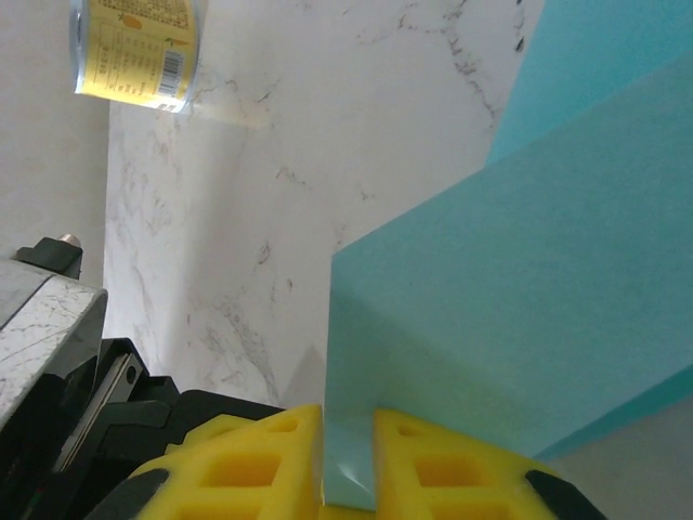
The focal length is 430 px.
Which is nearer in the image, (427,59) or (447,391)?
(447,391)

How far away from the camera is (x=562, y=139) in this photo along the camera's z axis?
6.0 cm

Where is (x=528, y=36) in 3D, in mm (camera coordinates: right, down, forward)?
(40, -49, 92)

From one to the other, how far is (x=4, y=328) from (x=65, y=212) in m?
0.62

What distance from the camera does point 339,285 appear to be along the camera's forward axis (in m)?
0.09

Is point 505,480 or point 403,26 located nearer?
point 505,480

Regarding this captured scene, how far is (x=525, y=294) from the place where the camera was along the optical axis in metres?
0.07

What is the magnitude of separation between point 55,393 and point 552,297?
0.329 feet

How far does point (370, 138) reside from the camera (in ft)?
0.44

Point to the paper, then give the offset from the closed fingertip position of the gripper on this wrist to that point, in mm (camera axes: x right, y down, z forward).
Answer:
[520, 303], offset (27, -30, -26)

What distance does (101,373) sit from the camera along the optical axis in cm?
14.1

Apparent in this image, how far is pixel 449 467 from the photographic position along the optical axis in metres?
0.07

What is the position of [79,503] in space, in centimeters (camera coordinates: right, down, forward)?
(-6.8, 6.1, 10.7)

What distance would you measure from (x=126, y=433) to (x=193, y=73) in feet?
0.75

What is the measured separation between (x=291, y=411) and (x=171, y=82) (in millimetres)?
252

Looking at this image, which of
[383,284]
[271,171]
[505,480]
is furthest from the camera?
[271,171]

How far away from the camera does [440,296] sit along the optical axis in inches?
2.96

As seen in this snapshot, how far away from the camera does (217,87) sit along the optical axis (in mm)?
239
